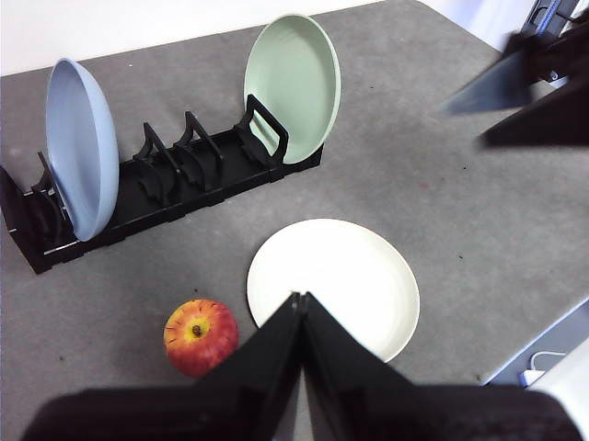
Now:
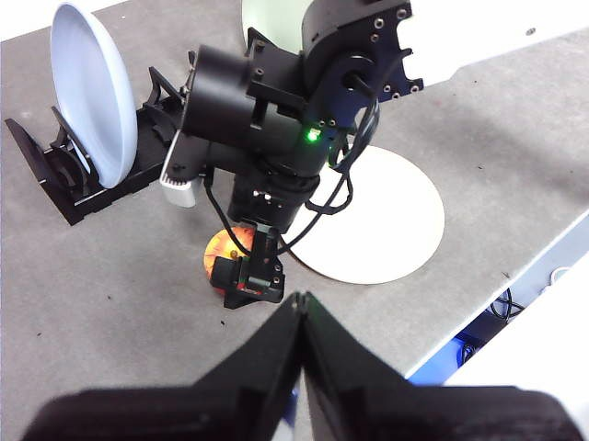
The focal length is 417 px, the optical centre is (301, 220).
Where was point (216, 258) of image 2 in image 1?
[176, 333]
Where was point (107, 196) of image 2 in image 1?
[79, 247]
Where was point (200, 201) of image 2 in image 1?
[174, 262]
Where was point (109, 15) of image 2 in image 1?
[117, 61]
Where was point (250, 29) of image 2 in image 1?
[250, 96]
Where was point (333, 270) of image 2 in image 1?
hidden
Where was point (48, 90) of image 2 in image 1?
[42, 130]
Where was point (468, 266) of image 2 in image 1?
[440, 363]
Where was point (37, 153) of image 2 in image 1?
[14, 197]
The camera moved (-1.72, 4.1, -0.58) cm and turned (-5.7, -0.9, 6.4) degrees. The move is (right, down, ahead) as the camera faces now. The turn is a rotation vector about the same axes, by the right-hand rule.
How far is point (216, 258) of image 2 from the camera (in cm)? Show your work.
Same point in image 1: (176, 333)
Lens distortion: small
With the camera's turn undone = (176, 333) rotated by (5.7, 0.9, -6.4) degrees = (197, 302)
Parallax in y = 302 - 258 = 44 px
Pixels from centre = 302 - 220 = 82 px
Depth = (focal length * move down - pixels from centre * move ahead) / parallax = (417 * 4.1 - 82 * (-0.58)) / 44 = (1709.7 - (-47.56)) / 44 = 1757.26 / 44 = 39.9 cm
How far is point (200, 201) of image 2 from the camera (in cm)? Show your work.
Same point in image 1: (174, 262)
Lens distortion: small
With the camera's turn undone = (174, 262) rotated by (5.7, 0.9, -6.4) degrees = (185, 234)
Parallax in y = 234 - 201 = 33 px
Pixels from centre = 234 - 220 = 14 px
Depth = (focal length * move down - pixels from centre * move ahead) / parallax = (417 * 4.1 - 14 * (-0.58)) / 33 = (1709.7 - (-8.12)) / 33 = 1717.82 / 33 = 52.1 cm
